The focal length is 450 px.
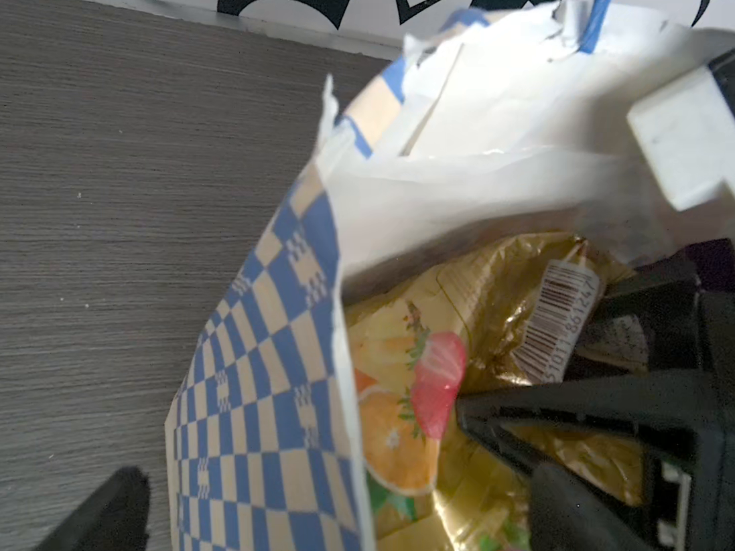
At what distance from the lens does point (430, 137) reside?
0.378 ft

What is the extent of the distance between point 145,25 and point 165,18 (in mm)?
19

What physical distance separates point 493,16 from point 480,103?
0.02 m

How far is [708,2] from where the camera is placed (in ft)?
1.67

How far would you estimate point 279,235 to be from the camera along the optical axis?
0.10 metres

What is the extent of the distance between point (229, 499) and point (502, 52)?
13.1cm

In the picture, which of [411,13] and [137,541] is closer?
[137,541]

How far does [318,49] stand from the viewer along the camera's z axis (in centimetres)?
41.3

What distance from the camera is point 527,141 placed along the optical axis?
0.13 meters

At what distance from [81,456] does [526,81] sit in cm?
29.4

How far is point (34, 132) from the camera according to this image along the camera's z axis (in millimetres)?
289

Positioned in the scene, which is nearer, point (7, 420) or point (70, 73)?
point (7, 420)

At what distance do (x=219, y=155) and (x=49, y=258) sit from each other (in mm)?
138

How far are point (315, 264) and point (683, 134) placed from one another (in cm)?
10.3

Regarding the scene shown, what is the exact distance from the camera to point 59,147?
0.29 metres

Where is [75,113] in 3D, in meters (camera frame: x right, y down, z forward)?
(-0.215, -0.112, 0.304)

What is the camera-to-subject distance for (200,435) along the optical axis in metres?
0.16

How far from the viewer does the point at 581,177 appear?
6.32 inches

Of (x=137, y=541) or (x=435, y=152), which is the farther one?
(x=435, y=152)

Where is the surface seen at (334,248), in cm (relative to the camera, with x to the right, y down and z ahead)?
(-0.6, -0.5, 7.7)

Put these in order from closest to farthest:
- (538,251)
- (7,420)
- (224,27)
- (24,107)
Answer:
(538,251)
(7,420)
(24,107)
(224,27)

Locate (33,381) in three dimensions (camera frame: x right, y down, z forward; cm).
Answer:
(-20.1, 5.9, 25.7)

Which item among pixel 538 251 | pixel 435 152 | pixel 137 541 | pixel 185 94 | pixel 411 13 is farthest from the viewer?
pixel 411 13
